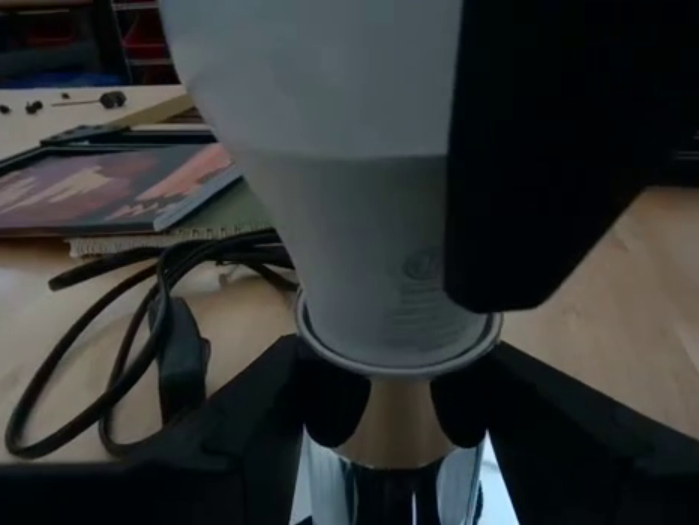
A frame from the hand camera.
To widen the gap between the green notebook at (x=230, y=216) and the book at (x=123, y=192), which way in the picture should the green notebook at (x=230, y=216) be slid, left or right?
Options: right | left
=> right
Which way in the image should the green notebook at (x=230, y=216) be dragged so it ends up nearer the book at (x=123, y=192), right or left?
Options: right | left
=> left
